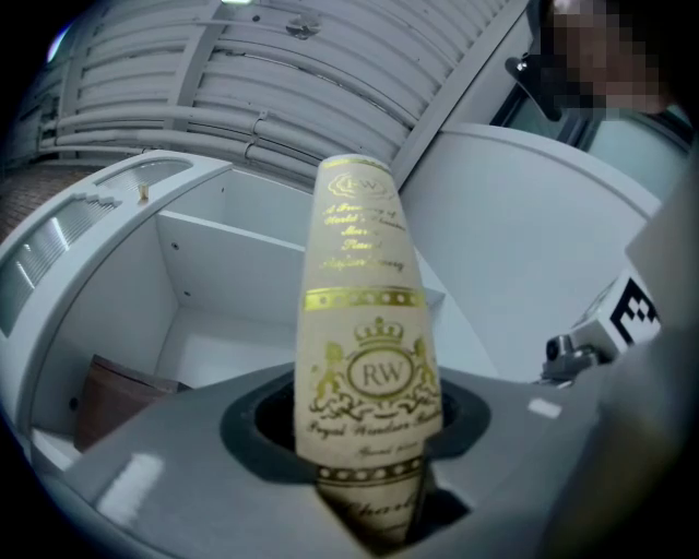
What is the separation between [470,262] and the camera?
0.729m

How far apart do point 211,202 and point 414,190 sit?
4.432ft

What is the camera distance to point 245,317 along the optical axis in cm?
35.2

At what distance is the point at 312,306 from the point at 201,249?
0.296m

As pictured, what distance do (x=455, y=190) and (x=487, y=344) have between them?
35.10 inches

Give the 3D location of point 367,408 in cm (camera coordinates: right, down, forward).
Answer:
(0.5, 4.3, 4.6)

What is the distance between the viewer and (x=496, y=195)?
0.630m

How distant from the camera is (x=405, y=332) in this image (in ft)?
0.188

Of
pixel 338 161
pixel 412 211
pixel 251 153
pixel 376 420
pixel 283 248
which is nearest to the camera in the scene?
pixel 376 420

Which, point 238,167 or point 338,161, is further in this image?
point 238,167

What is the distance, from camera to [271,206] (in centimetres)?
48.4

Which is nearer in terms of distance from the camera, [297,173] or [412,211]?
[297,173]

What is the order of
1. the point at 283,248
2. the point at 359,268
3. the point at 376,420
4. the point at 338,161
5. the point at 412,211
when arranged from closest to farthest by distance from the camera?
the point at 376,420 < the point at 359,268 < the point at 338,161 < the point at 283,248 < the point at 412,211

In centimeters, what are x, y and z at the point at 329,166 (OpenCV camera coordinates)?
(-1.7, -7.8, 10.1)

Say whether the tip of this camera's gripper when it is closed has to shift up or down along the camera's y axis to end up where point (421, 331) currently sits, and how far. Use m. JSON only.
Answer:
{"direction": "up", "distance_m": 0.032}

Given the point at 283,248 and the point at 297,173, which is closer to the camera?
the point at 283,248

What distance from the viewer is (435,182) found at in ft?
3.371

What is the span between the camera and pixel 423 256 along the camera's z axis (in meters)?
1.017

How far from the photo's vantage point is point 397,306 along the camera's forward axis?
0.060 meters

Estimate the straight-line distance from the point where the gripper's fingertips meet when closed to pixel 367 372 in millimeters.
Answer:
64

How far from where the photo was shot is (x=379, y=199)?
0.286 ft

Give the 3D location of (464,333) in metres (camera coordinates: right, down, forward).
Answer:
(0.297, 0.149, 0.380)

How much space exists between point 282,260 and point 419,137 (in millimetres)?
1517

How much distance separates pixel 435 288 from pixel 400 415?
0.450 m

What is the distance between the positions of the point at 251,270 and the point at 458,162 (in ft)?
4.301

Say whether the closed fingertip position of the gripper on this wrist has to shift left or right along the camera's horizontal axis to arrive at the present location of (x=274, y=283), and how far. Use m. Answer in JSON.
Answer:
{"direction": "left", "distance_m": 0.163}

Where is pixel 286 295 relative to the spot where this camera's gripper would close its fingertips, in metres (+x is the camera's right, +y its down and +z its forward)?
(-0.150, -0.017, 0.224)
